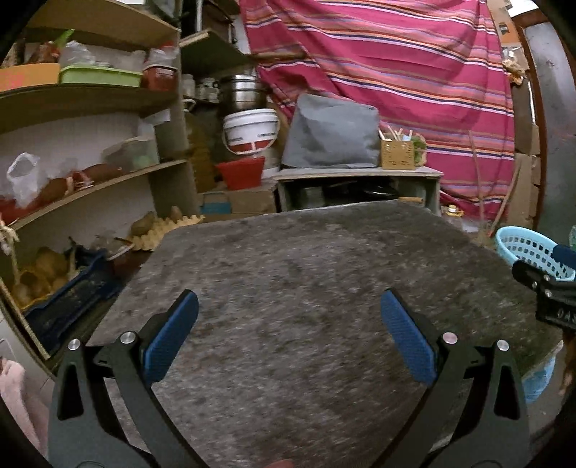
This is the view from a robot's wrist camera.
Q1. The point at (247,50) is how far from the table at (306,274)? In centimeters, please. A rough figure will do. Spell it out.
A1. One hundred forty-two centimetres.

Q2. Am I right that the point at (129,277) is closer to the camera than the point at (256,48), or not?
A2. Yes.

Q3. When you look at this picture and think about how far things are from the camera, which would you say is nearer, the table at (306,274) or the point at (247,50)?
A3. The table at (306,274).

